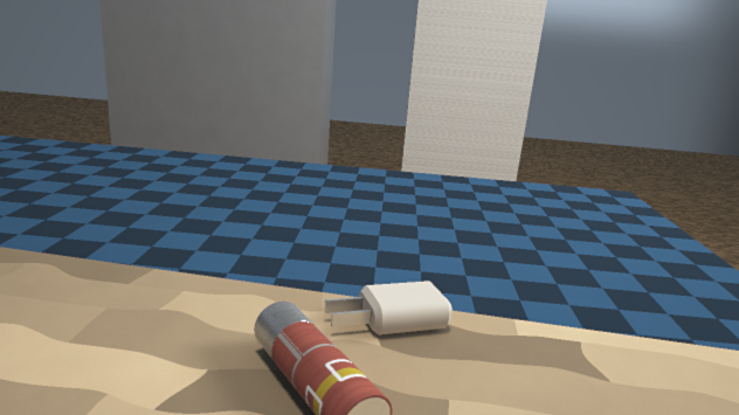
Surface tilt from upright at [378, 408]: 0°
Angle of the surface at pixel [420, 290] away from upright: 90°
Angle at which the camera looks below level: 18°
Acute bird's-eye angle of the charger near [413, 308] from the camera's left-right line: 18°
